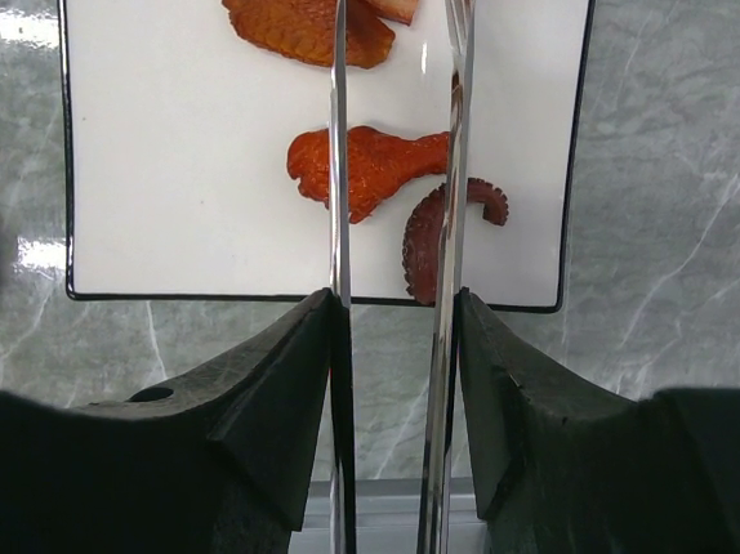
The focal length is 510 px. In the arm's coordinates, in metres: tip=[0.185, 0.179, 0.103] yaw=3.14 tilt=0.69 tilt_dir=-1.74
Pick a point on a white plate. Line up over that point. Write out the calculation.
White plate: at (186, 116)
Going straight down, the gripper lands at: (378, 248)
Offset right in the picture ≈ -0.078 m
Offset up in the picture ≈ 0.058 m
Picture right, in the arm's axes = (cos(yaw), sin(yaw)) = (cos(3.14), sin(3.14)) = (-1.000, 0.002)
Picture up, in the arm's axes = (-sin(yaw), cos(yaw)) = (-0.002, -1.000)
Move = offset right × picture right + offset up × picture up = -0.078 × (-1.000, 0.002) + 0.058 × (-0.002, -1.000) = (0.078, -0.058) m
Target = tip + move = (0.185, 0.179) + (0.078, -0.058) = (0.263, 0.121) m
Distance to move = √(0.078² + (-0.058)²) = 0.097 m
Lined up before moving (within 0.02 m)? 0.097 ≥ 0.02, so no
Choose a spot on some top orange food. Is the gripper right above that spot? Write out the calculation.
Top orange food: at (282, 9)
Going straight down, the gripper lands at: (378, 248)
Offset right in the picture ≈ -0.036 m
Offset up in the picture ≈ 0.098 m
Picture right, in the arm's axes = (cos(yaw), sin(yaw)) = (cos(3.14), sin(3.14)) = (-1.000, 0.002)
Picture up, in the arm's axes = (-sin(yaw), cos(yaw)) = (-0.002, -1.000)
Move = offset right × picture right + offset up × picture up = -0.036 × (-1.000, 0.002) + 0.098 × (-0.002, -1.000) = (0.036, -0.098) m
Target = tip + move = (0.185, 0.179) + (0.036, -0.098) = (0.221, 0.081) m
Distance to move = √(0.036² + (-0.098)²) = 0.104 m
Lined up (within 0.02 m)? 0.104 ≥ 0.02, so no
